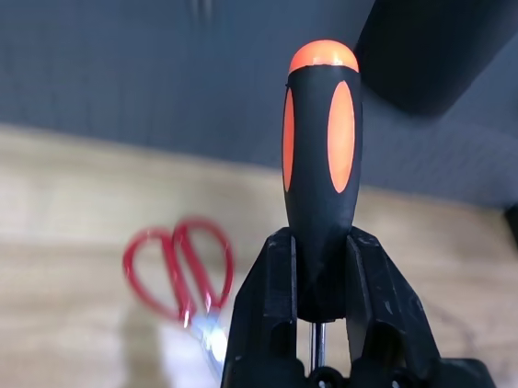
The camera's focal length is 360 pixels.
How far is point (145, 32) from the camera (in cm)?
24.1
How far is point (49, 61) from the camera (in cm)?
25.0
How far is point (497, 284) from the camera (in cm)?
47.9
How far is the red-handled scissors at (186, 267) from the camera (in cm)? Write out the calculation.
Physical size ≈ 9.3 cm
Edge pixels: (136, 293), (230, 246)
Apparent size = √((230 - 136)² + (293 - 246)²) = 105 px
Distance = focal length · physical size / apparent size = 360 · 9.3 / 105 = 31.9 cm
